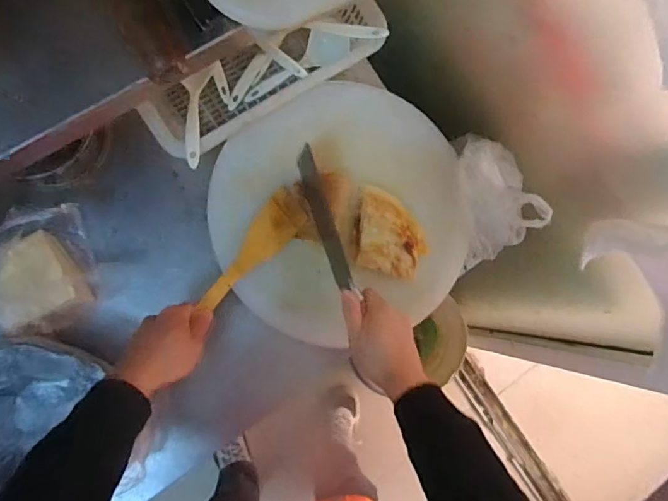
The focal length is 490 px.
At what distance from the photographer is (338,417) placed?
139.5cm

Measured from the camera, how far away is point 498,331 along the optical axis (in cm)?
110.9

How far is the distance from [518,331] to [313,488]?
0.732 meters

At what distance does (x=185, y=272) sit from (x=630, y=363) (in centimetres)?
69.5

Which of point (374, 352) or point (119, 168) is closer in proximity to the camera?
point (374, 352)

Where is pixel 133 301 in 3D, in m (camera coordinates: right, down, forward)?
(-0.273, 0.070, 0.670)

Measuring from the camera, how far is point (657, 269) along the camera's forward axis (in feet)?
1.978

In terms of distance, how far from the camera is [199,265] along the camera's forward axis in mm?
700

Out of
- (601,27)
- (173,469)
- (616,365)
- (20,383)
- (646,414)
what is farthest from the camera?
(646,414)

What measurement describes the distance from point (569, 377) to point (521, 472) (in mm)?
357

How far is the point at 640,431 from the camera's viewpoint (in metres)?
1.662

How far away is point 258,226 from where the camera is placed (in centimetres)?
65.4

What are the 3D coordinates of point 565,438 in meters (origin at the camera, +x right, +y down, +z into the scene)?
(0.785, 0.637, 1.676)

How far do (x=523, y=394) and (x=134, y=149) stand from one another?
1522mm

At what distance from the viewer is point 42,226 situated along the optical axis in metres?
0.629

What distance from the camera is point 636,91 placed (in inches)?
20.03

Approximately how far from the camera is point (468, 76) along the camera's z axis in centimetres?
70.1

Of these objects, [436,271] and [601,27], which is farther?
[436,271]

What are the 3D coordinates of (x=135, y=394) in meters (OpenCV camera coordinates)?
(-0.192, 0.139, 0.476)

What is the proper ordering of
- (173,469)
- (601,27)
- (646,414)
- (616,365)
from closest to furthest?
(601,27) < (173,469) < (616,365) < (646,414)

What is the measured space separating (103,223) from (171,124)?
172mm

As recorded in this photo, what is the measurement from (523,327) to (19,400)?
33.76 inches

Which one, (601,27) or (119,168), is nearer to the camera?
(601,27)
